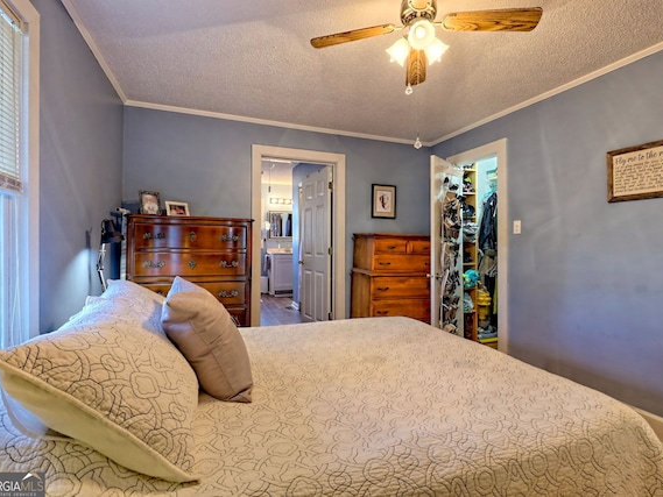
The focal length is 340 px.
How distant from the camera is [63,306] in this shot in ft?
5.87

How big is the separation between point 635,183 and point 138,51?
332 cm

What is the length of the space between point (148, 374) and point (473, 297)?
3.70 m

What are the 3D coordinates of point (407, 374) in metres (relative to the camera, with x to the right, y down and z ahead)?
(0.31, 0.50, 1.37)

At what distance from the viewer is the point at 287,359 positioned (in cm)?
155

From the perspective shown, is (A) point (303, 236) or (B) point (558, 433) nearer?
(B) point (558, 433)

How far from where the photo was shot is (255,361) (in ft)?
5.00

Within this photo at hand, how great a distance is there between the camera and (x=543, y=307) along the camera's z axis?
2775 millimetres

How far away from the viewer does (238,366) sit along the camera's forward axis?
3.77ft

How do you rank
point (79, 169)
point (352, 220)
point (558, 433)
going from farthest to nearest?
point (352, 220)
point (79, 169)
point (558, 433)

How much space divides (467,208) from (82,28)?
3.79 m

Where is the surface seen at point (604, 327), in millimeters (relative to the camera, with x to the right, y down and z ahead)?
(1910, 554, 2341)

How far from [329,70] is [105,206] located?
1904 millimetres

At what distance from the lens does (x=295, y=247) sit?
19.5 ft

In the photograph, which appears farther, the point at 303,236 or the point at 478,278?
the point at 303,236

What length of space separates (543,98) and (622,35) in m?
0.80

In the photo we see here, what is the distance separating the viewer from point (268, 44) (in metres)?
2.14

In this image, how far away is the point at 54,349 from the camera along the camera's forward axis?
0.69 meters

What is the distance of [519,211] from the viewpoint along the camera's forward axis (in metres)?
3.00

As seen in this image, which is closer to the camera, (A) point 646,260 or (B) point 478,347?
(B) point 478,347

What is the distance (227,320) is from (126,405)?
0.50 meters

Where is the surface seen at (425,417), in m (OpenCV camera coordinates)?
(0.28, 0.50, 1.01)

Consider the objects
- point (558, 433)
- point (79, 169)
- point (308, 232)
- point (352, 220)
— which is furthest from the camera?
point (308, 232)
